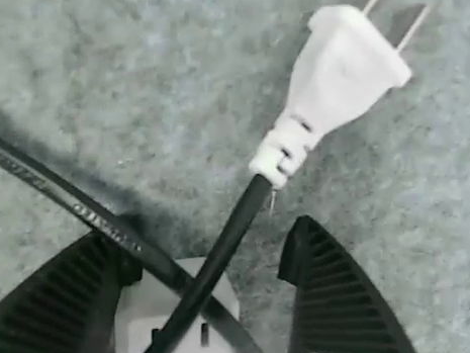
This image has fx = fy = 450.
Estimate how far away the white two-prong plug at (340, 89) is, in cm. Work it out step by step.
Real span ≈ 2.1 cm
Opposite edges: (304, 46), (362, 115)
Span in the image = sqrt((362 - 304)^2 + (115 - 46)^2) = 90 px
Distance = focal length * real span / span in the image = 450 * 2.1 / 90 = 10.5 cm
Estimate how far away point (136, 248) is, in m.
0.104
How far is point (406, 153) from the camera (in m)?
0.127
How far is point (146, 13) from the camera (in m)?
0.100
